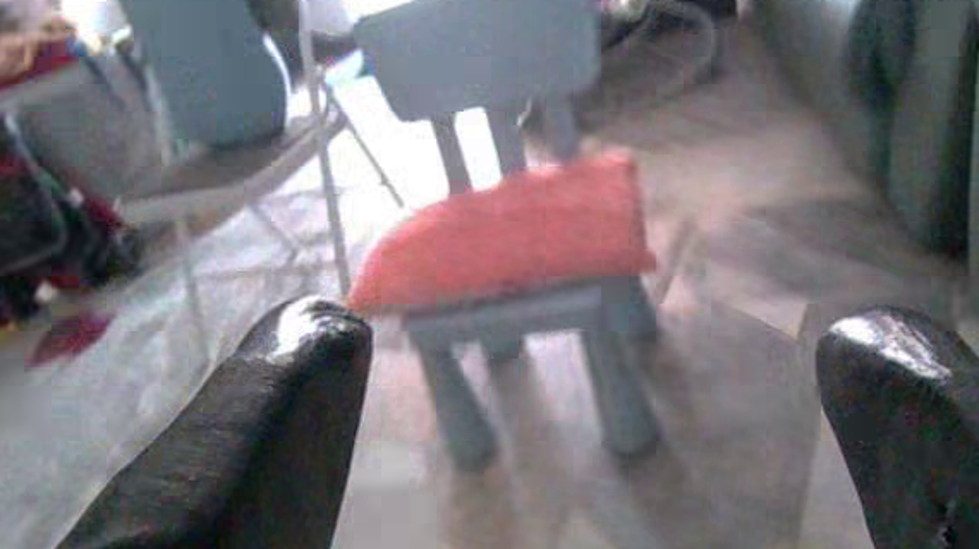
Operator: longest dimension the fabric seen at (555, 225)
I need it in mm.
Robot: 391
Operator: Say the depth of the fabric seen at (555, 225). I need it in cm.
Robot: 92
